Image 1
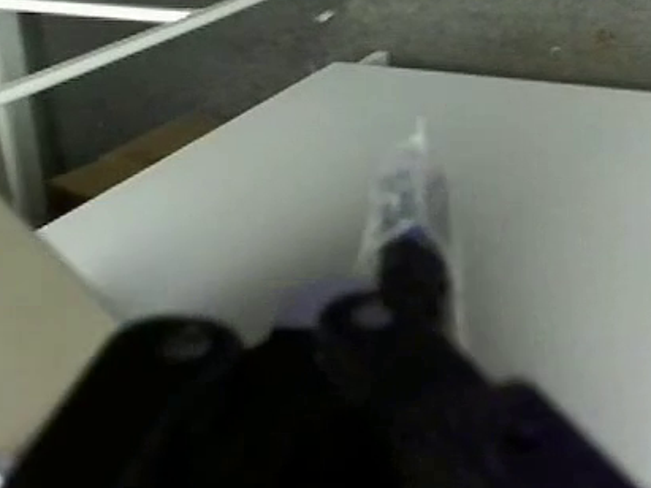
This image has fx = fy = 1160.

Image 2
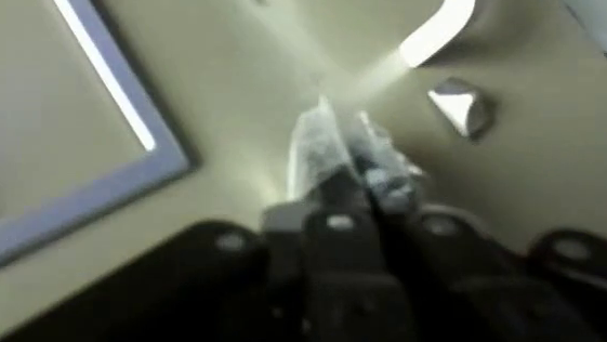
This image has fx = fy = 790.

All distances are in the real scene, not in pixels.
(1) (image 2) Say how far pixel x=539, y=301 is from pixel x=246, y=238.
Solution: 4.1 centimeters
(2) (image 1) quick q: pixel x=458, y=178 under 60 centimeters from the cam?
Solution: No
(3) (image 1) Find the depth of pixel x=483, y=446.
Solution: 9.5 centimeters
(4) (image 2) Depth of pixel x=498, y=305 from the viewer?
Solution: 10.5 centimeters
